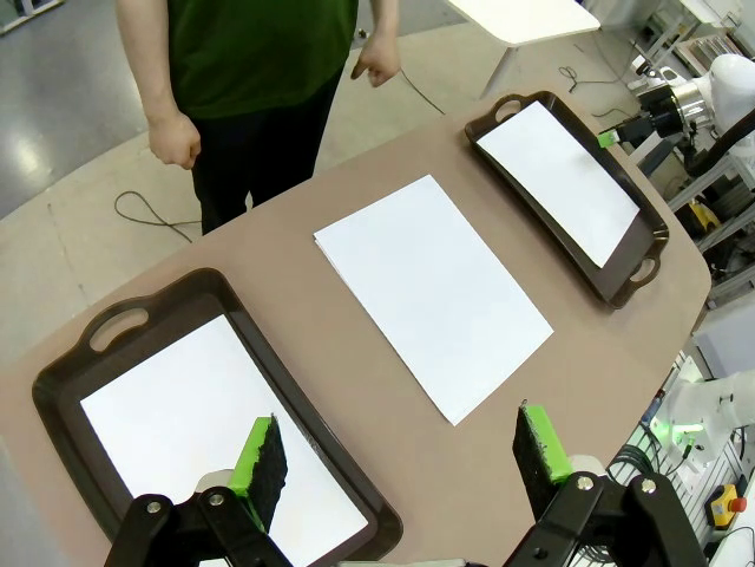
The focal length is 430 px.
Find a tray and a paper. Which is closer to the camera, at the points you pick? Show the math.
Tray: pixel (632, 266), depth: about 66.4 cm
Paper: pixel (439, 294), depth: about 56.4 cm
Compare the depths: 56.4 < 66.4
Closer to the camera: paper
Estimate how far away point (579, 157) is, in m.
0.726
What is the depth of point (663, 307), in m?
0.660
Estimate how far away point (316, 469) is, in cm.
44.7
